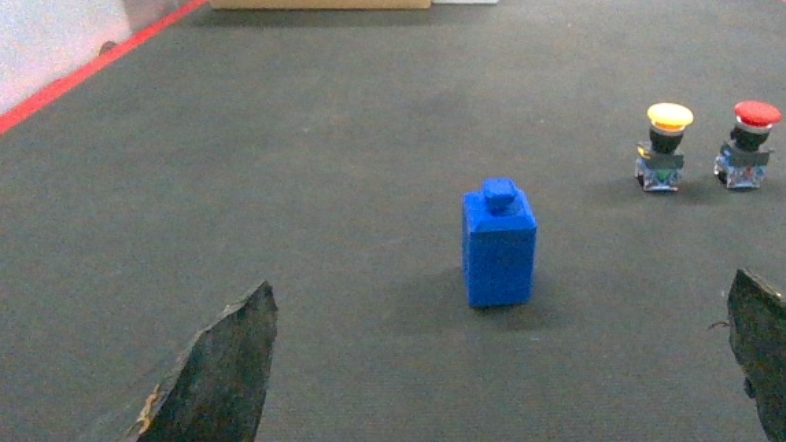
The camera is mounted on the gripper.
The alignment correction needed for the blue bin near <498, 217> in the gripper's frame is 25 millimetres to the right and 142 millimetres down.
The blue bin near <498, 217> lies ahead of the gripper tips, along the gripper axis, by 234 millimetres.
